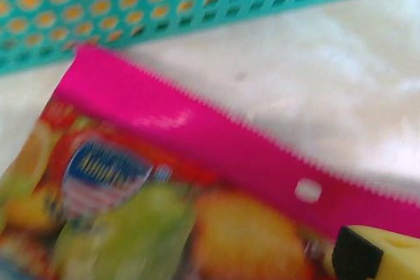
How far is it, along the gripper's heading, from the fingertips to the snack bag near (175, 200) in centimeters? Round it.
about 2 centimetres

